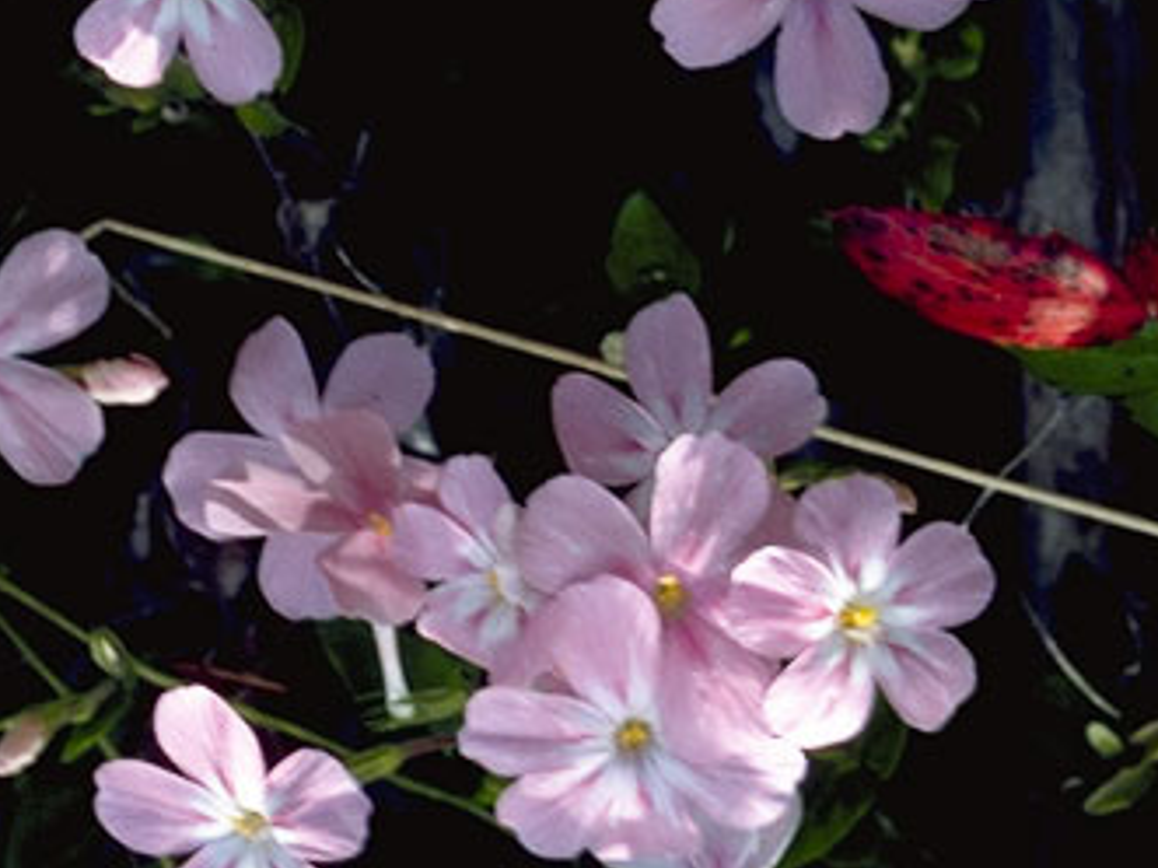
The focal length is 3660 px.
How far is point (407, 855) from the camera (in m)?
0.34
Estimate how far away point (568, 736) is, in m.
0.29
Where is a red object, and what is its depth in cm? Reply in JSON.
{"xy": [991, 278], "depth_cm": 29.7}
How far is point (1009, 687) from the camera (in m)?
0.33
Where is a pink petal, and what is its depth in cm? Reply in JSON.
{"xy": [827, 68], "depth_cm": 31.2}
